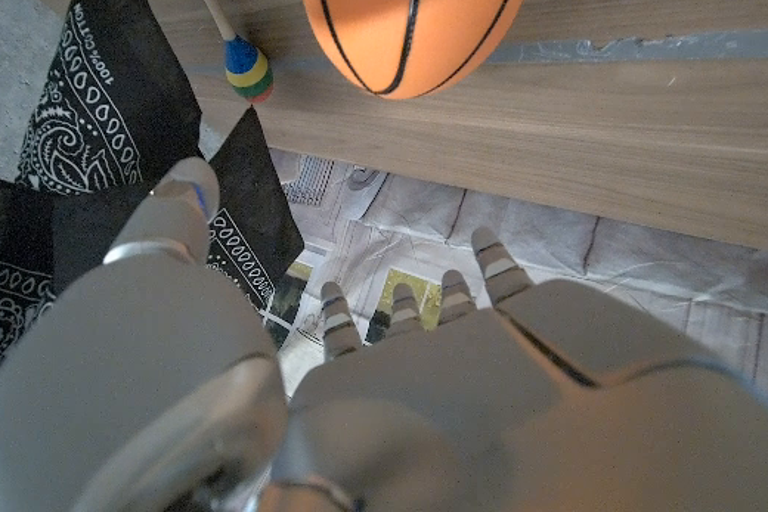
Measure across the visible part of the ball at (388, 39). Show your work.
Physical size ≈ 9.7 cm
Edges: (318, 39), (499, 39)
Size in the image = 499 − 318 = 181 px
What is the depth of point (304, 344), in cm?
63.0
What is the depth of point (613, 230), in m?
0.418
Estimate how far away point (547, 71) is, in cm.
26.6
